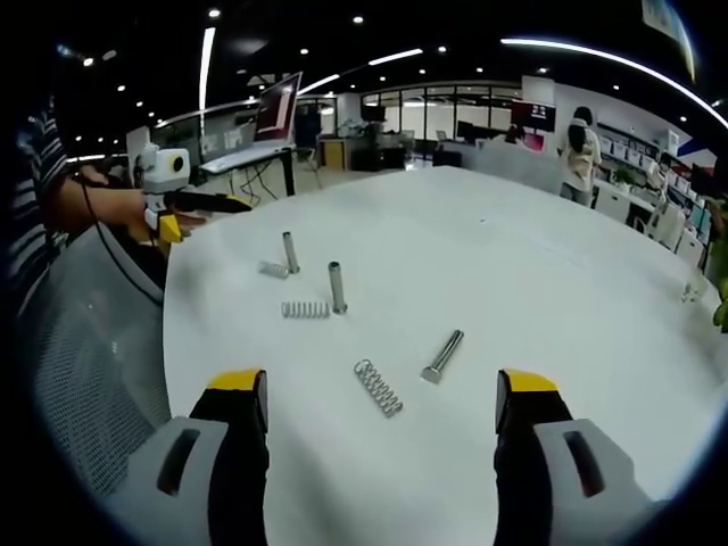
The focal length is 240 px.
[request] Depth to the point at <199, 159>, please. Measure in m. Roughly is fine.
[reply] It's 3.87 meters away.
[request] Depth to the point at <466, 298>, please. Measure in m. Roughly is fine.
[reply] It's 0.27 meters away.
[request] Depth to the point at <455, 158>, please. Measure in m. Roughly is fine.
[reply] It's 4.25 meters away.
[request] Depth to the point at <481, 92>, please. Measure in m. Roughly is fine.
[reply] It's 3.85 meters away.
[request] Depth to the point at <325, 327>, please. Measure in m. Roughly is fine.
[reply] It's 0.24 meters away.
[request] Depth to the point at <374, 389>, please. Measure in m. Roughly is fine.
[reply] It's 0.18 meters away.
